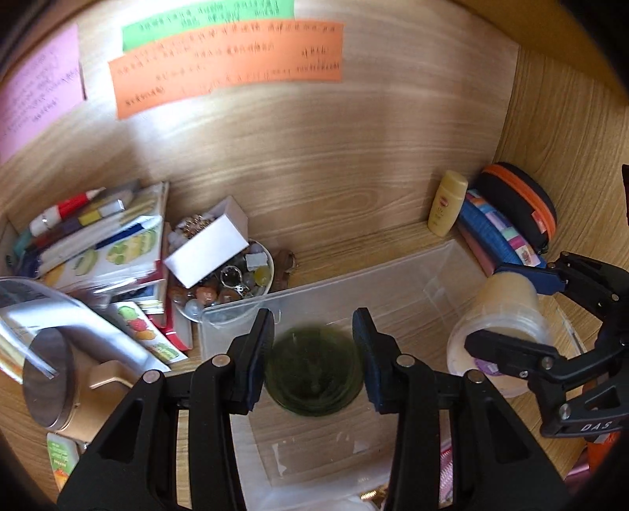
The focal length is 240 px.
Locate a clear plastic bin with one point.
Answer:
[315,293]

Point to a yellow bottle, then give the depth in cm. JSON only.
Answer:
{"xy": [448, 204], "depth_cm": 30.4}

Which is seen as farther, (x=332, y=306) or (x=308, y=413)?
(x=332, y=306)

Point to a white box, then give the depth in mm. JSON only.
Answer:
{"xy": [208, 252], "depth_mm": 184}

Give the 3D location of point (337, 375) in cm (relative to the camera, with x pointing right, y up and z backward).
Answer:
(0.8, -4.3, -7.9)

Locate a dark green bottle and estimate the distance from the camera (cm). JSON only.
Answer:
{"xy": [315, 374], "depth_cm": 7.9}

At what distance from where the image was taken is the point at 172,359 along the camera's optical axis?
0.20 meters

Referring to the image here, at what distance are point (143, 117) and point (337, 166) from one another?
20.8cm

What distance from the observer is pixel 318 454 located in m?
0.16

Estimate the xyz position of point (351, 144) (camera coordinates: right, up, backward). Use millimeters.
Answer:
(40, 121, -243)

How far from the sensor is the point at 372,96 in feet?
0.68

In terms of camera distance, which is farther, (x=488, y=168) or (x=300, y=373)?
(x=488, y=168)

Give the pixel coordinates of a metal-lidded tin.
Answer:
(51,381)

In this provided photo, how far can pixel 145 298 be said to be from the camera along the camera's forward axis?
5.87 inches

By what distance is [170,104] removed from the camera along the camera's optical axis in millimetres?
149

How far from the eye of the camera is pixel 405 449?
4.2 centimetres

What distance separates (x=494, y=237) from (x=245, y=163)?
0.33 metres

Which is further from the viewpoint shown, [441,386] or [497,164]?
[497,164]

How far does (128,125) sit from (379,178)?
11.29 inches

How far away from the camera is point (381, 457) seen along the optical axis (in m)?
0.15

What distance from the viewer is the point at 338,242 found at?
33.6cm

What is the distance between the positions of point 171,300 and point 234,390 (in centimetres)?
16.7
